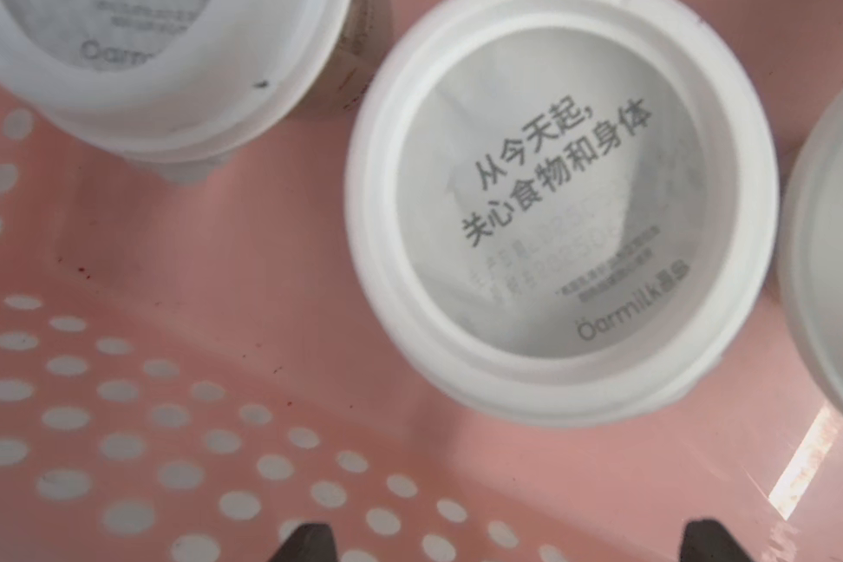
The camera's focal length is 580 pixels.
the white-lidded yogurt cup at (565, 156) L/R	right
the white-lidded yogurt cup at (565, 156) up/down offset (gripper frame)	up: 5.0 centimetres
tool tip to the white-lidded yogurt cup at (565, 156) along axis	2.8 centimetres
